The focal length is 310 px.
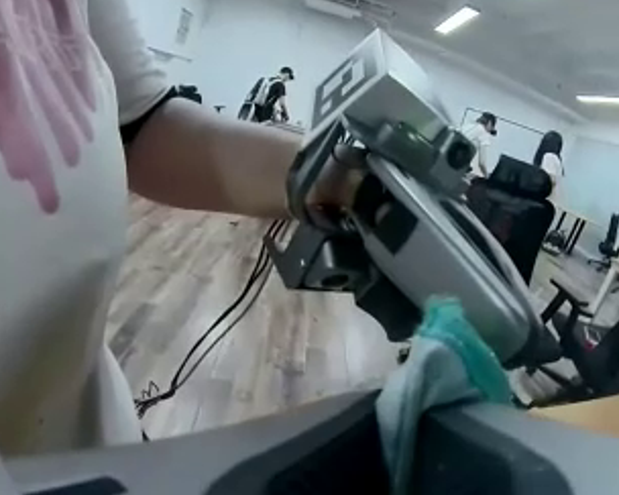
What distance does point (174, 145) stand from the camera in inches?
10.35

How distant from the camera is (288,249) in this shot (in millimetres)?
209

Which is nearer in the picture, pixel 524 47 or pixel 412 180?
pixel 412 180

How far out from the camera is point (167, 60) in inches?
174.49

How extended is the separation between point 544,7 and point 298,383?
515.9 cm

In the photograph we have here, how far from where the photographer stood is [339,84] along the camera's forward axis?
0.537 ft

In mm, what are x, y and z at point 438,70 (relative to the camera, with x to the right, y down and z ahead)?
(2098, -3117, 4479)

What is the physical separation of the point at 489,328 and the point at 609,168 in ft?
20.14

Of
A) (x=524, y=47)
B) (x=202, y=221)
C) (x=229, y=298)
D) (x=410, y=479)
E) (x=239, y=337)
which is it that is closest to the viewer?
(x=410, y=479)

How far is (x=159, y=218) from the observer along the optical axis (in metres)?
2.58

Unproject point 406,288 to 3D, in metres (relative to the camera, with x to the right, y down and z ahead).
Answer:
(0.038, 0.017, 0.119)

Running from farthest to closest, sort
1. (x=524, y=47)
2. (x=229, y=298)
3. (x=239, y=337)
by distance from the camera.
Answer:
(x=524, y=47) → (x=229, y=298) → (x=239, y=337)

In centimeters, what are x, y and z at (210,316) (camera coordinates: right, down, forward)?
(-53.0, 36.3, 165.0)

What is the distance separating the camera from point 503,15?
330.5 centimetres

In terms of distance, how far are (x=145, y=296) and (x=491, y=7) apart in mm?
5465

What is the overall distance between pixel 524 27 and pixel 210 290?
552.7cm

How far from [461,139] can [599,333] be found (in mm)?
1747

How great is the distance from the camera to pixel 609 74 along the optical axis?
3.20m

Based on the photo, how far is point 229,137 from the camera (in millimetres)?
250

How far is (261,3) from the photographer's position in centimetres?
457.0

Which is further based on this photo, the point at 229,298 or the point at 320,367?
the point at 229,298

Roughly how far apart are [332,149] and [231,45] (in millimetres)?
6019

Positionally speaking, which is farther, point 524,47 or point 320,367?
point 524,47
